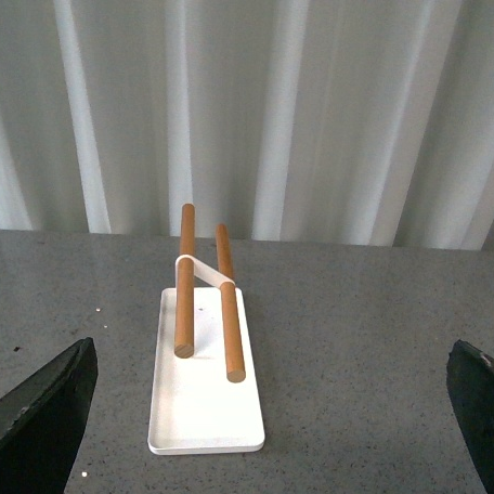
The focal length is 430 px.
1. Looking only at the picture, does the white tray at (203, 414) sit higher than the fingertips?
no
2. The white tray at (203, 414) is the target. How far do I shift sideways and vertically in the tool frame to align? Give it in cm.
3.3 to the left, then 26.3 down
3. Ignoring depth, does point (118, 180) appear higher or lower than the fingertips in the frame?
higher
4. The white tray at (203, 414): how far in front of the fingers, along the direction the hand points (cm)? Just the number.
21.2
